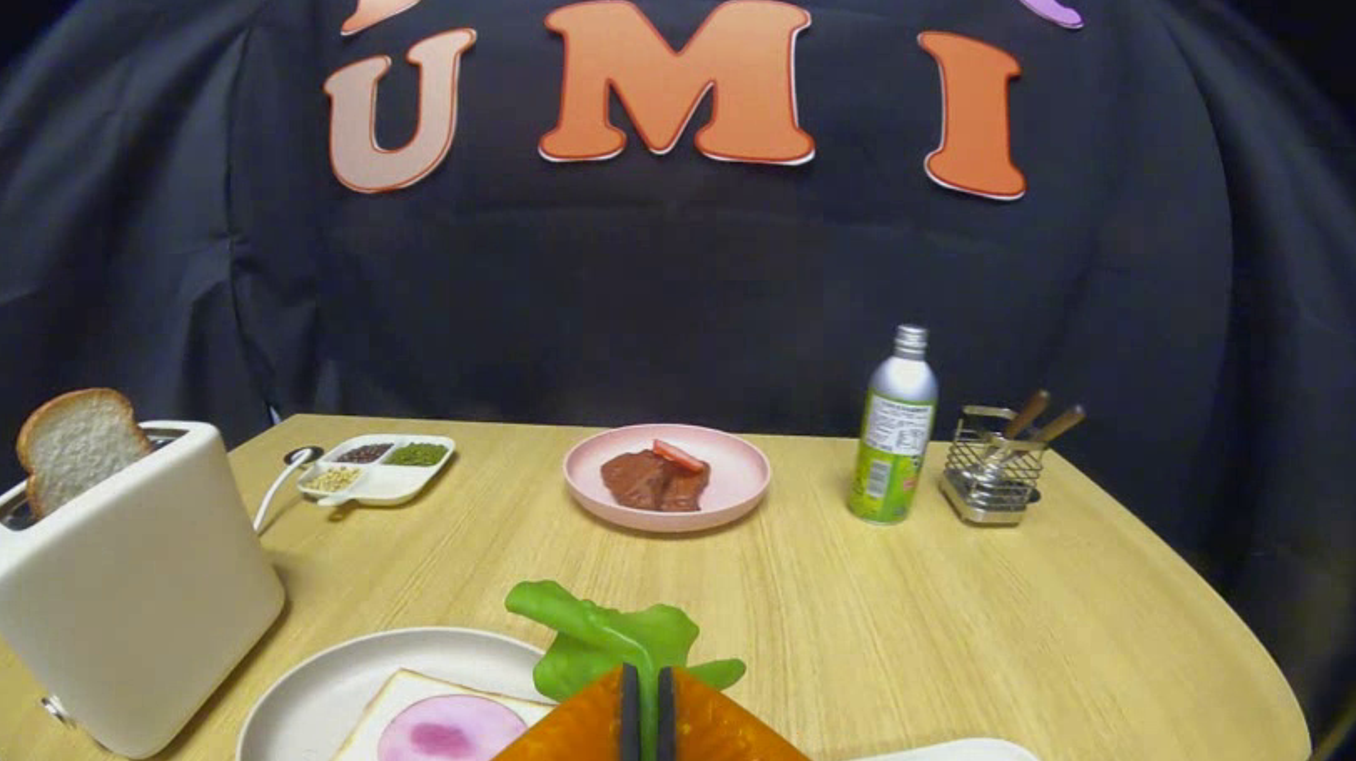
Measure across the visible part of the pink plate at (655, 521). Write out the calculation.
Real size ≈ 20.3 cm
Opposite edges: (565, 478), (769, 478)
Size in the image = 769 − 565 = 204 px
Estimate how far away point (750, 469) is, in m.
0.555
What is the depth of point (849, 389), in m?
0.722
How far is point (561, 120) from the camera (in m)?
0.615
